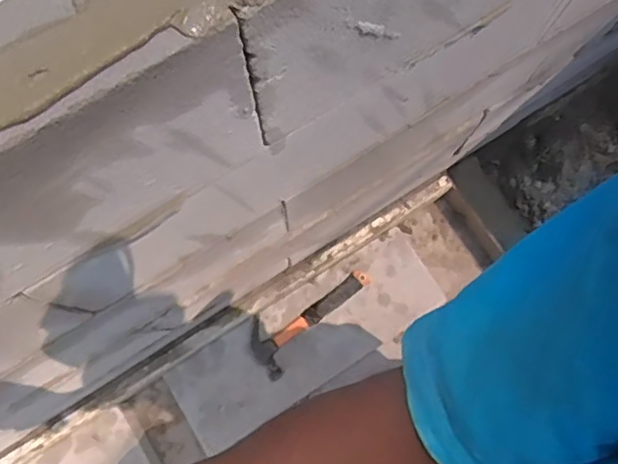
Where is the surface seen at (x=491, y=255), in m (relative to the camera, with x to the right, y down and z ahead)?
(0.422, 0.055, 1.394)

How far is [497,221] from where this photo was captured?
4.792ft

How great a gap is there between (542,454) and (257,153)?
1.052 ft

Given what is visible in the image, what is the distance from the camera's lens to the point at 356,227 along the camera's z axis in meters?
1.271

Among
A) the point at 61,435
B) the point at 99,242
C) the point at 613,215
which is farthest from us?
the point at 61,435

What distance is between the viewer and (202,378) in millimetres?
1302

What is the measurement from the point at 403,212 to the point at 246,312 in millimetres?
389

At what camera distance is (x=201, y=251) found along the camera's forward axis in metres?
0.679

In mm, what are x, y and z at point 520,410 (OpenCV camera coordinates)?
(98, 83, 282)

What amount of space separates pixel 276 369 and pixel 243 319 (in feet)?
0.442

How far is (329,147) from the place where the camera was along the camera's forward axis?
63.4 centimetres

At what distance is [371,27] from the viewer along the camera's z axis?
40.8 cm

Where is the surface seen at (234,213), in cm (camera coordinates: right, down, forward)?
(-7.9, -1.9, 63.6)

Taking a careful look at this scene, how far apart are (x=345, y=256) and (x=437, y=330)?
93.5 centimetres

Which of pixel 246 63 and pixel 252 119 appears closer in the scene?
pixel 246 63

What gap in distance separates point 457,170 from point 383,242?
0.253m

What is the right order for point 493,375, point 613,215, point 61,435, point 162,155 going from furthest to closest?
1. point 61,435
2. point 162,155
3. point 493,375
4. point 613,215

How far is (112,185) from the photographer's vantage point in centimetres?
40.1

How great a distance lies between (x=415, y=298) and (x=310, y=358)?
0.261 meters

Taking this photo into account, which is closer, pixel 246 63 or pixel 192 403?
pixel 246 63

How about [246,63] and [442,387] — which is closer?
[442,387]

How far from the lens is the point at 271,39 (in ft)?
1.141

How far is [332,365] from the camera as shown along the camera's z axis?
129.1cm
